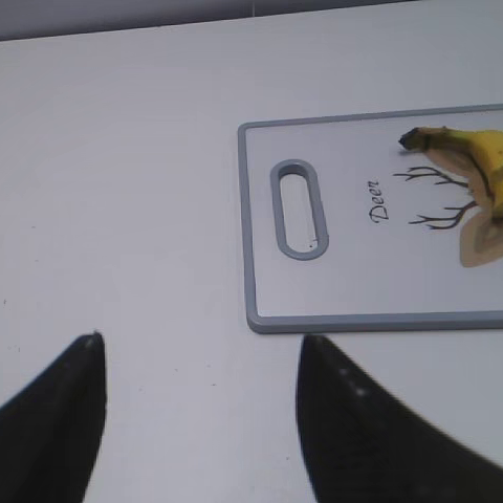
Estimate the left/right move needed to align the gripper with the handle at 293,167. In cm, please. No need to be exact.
9 cm right
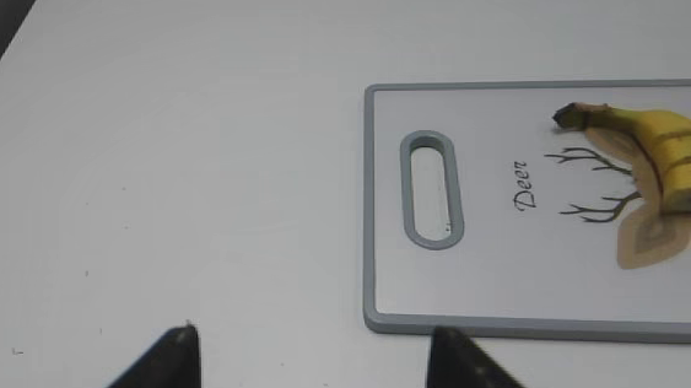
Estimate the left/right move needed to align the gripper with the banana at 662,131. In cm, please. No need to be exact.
24 cm right
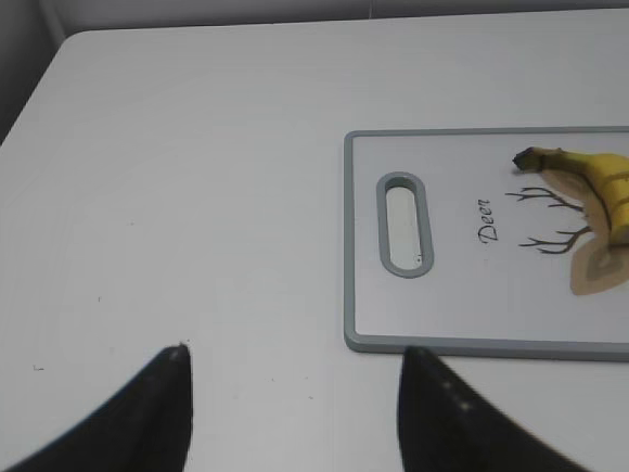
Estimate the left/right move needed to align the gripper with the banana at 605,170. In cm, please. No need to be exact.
24 cm right
